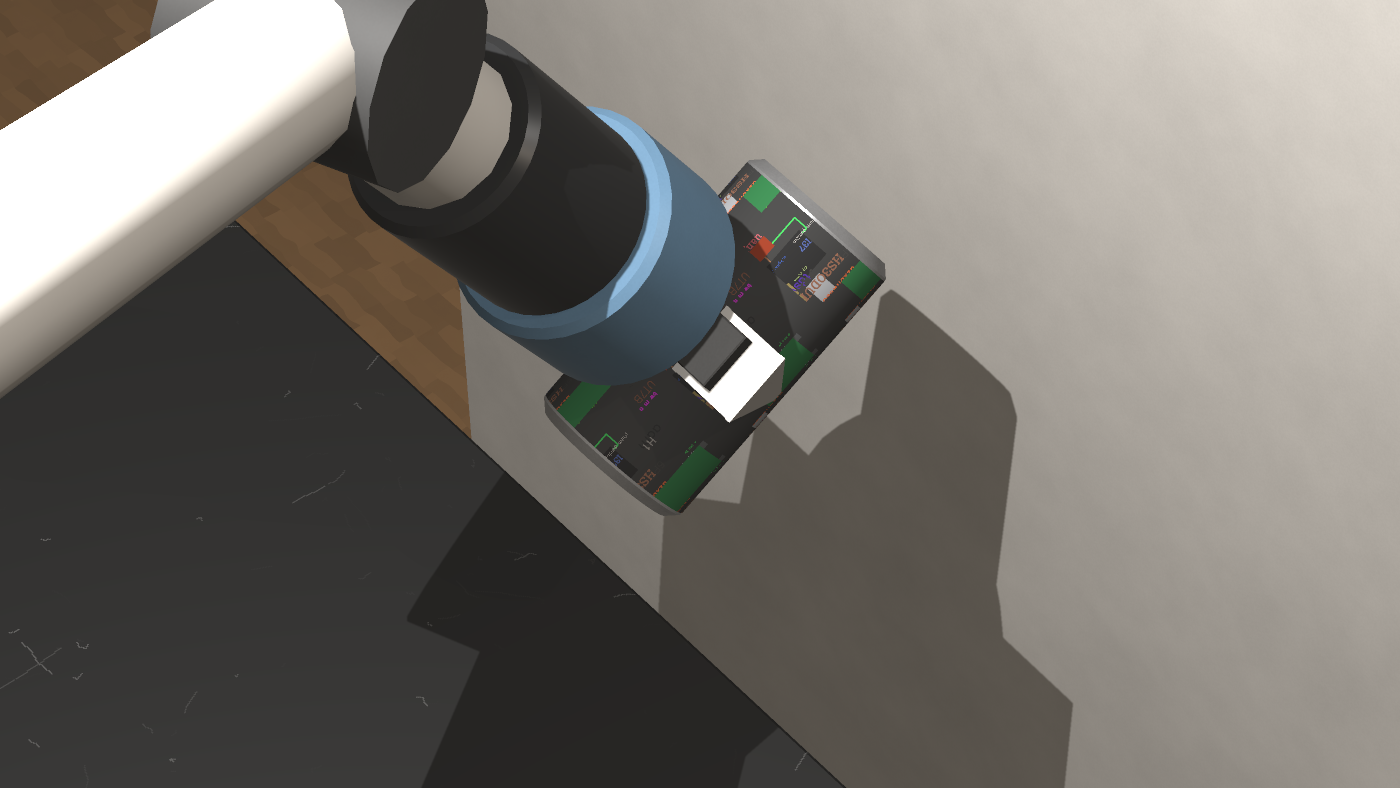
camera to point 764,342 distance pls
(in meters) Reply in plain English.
From the lens, point 764,342 is about 1.14 meters away.

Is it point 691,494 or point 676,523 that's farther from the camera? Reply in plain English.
In this photo, of point 691,494 and point 676,523, the more distant one is point 676,523.

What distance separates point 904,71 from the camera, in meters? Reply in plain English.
The range from the camera to point 904,71 is 1.28 meters.

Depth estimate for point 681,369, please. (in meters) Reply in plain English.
In this image, the depth of point 681,369 is roughly 1.15 meters.

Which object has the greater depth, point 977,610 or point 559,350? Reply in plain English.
Of the two, point 977,610 and point 559,350, the farther is point 977,610.

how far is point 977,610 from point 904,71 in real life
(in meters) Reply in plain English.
The distance separating point 904,71 and point 977,610 is roughly 0.27 meters.

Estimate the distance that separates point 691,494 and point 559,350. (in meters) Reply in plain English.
The 3D distance between point 691,494 and point 559,350 comes to 0.12 meters.

